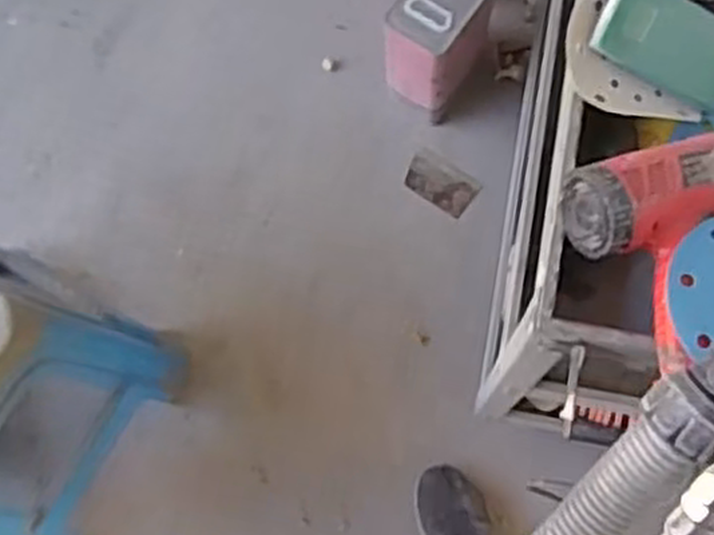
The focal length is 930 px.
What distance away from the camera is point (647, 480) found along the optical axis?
0.462 metres

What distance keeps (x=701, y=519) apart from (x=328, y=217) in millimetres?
1080

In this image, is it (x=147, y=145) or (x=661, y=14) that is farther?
(x=147, y=145)

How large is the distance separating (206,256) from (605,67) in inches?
33.71

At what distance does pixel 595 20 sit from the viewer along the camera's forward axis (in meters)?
0.758

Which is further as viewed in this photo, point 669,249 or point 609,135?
point 609,135

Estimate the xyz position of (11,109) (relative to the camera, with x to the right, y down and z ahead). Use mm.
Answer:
(-576, -265, 1538)

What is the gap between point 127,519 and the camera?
4.477ft

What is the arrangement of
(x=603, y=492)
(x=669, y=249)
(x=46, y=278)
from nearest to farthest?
1. (x=603, y=492)
2. (x=669, y=249)
3. (x=46, y=278)

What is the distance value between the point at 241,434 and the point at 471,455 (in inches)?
13.47

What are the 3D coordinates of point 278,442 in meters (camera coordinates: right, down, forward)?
(-0.117, 0.259, 1.405)

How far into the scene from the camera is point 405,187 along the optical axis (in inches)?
58.59

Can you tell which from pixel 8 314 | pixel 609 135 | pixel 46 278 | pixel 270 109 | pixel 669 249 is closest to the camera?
pixel 669 249

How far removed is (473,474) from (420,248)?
1.155ft

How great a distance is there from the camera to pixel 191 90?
1.556 metres

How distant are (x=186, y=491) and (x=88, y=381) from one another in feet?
0.790

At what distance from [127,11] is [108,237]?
1.347 ft

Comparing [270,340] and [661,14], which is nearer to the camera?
[661,14]

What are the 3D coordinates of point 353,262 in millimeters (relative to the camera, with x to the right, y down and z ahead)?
(-5, -8, 1461)

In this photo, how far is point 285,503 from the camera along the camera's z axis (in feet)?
4.551

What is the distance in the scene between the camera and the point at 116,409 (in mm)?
1256

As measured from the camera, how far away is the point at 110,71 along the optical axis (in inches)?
61.89

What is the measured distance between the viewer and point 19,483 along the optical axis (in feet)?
4.453
